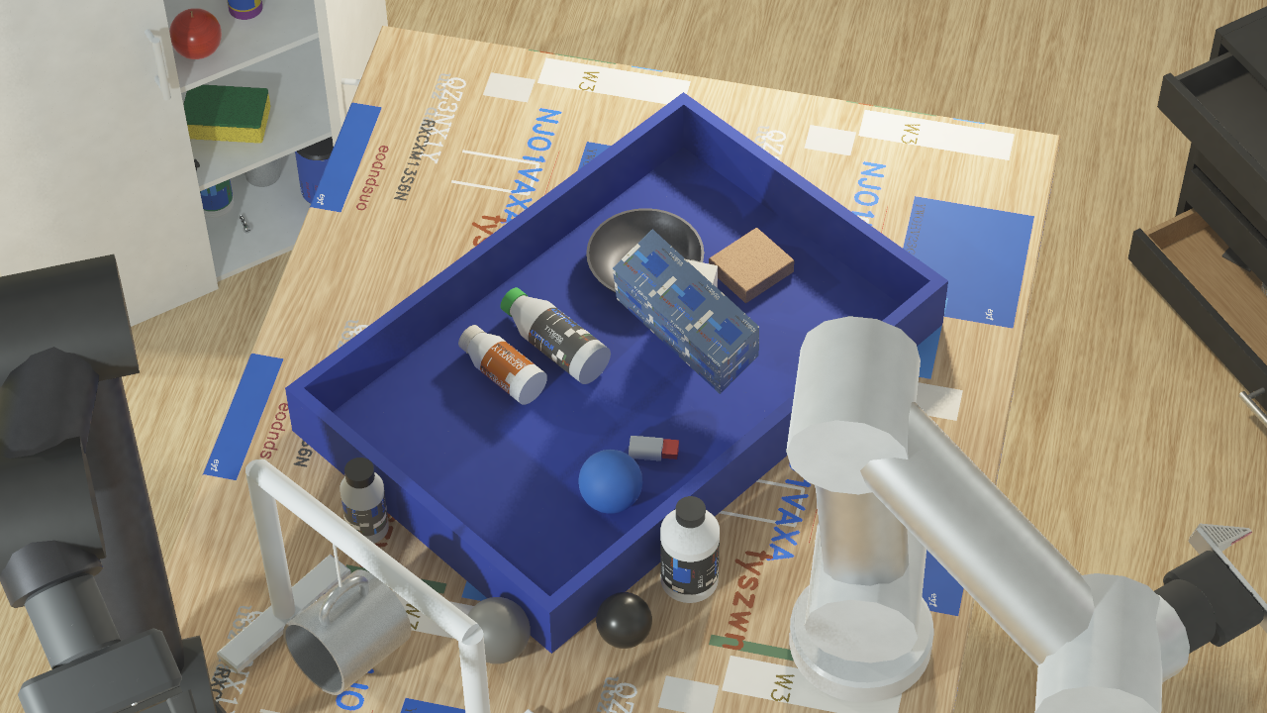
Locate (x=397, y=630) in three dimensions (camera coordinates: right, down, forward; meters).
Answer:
(-0.231, 0.268, 2.781)

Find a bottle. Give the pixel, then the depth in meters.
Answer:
[689,552], 2.831 meters

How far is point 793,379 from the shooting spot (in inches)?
121.06

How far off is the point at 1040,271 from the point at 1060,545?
0.480 m

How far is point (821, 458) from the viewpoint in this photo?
99.79 inches

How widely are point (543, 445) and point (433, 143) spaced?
1.510 feet

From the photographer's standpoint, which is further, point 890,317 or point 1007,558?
point 890,317

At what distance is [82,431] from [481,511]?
663mm

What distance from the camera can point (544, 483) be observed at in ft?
9.814

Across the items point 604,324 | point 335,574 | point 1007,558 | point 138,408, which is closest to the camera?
point 1007,558

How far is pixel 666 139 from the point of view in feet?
10.653

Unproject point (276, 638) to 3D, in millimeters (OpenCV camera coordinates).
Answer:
(-361, 285, 2872)

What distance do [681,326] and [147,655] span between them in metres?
0.791

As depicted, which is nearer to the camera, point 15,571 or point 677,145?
point 15,571

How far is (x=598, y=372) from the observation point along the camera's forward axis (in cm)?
307.3

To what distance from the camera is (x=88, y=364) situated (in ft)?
7.881

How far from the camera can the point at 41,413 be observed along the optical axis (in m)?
2.365

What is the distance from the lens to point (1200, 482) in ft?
12.724
